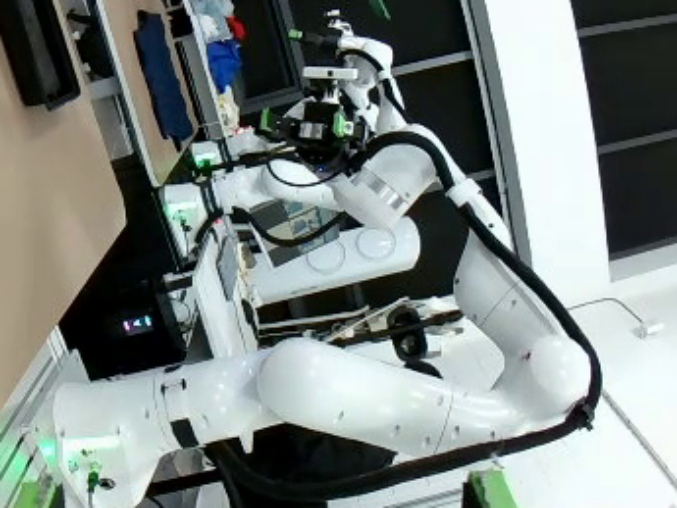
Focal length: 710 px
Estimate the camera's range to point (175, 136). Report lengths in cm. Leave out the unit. 223.8
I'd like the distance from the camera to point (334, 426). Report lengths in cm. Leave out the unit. 84.2
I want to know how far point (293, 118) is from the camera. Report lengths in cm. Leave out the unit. 96.0
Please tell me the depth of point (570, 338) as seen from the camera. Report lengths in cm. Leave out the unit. 90.2
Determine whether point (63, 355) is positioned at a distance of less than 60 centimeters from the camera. No.
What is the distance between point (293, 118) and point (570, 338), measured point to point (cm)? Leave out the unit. 47.3
